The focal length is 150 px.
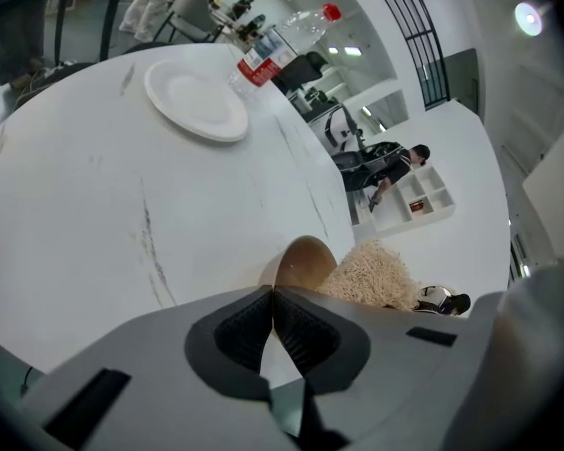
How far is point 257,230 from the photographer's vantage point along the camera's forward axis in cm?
17.2

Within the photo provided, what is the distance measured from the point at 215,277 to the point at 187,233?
0.043m

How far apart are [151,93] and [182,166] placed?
91 mm

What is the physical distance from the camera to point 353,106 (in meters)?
2.360

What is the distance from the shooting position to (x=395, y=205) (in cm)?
200.0

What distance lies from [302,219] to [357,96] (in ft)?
11.475

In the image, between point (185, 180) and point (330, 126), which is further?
point (330, 126)

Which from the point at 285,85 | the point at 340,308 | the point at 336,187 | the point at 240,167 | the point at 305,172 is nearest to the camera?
the point at 340,308

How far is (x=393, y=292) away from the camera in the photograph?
98 millimetres

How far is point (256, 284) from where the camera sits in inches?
5.90

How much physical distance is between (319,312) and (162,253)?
0.108m

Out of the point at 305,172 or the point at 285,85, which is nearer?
the point at 305,172

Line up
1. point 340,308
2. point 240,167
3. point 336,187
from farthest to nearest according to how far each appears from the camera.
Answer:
point 336,187 > point 240,167 > point 340,308

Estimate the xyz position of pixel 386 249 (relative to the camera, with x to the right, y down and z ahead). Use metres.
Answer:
(0.083, 0.020, 0.108)

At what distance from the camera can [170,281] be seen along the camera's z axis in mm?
89

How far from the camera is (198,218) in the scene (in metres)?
0.118

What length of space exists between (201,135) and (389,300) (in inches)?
8.95

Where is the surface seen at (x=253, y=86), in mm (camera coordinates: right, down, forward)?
(-47, -245, 200)

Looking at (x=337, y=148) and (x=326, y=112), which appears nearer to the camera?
(x=326, y=112)

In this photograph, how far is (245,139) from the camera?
0.196 m

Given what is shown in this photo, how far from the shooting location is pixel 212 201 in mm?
133

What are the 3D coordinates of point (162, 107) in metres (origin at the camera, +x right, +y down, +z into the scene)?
(-0.115, -0.113, 0.095)

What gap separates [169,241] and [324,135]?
8.438ft
